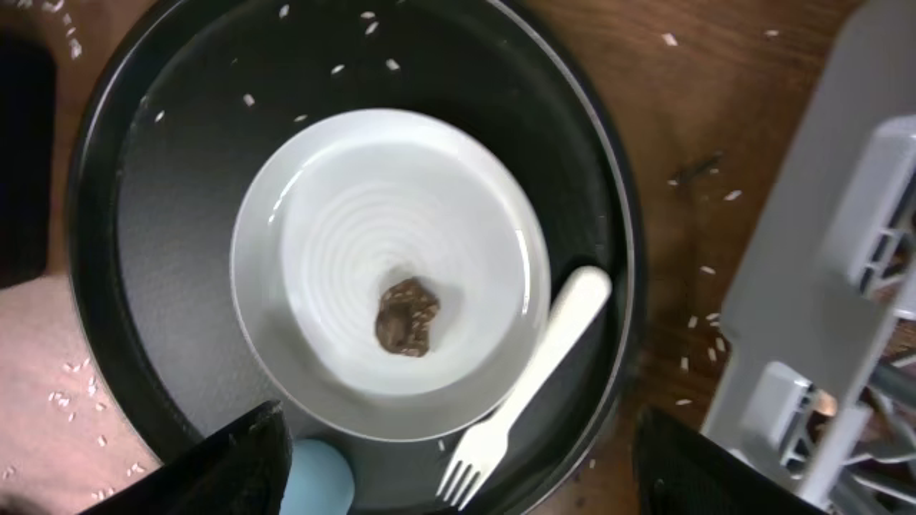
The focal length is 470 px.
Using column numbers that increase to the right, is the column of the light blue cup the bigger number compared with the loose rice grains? yes
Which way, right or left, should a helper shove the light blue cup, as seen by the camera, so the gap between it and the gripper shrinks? right
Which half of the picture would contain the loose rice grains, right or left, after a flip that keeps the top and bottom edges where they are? right
